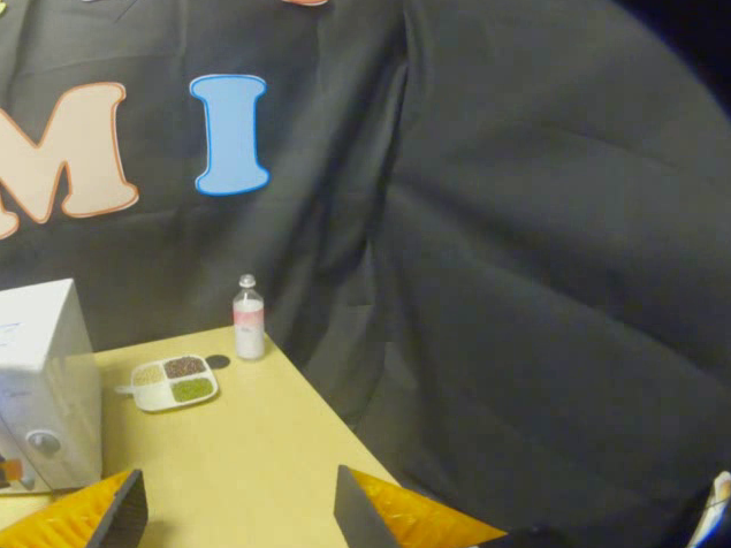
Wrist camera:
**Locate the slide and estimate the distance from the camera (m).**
I can't find the slide in this picture.

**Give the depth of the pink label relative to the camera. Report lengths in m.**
0.659 m

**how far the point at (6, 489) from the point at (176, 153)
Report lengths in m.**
0.740 m

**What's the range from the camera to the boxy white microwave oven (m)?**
0.219 m

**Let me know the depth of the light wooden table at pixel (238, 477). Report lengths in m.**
0.409 m

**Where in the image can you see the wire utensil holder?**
This photo doesn't show any wire utensil holder.

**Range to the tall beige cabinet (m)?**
I can't answer that: there isn't a tall beige cabinet in the photo.

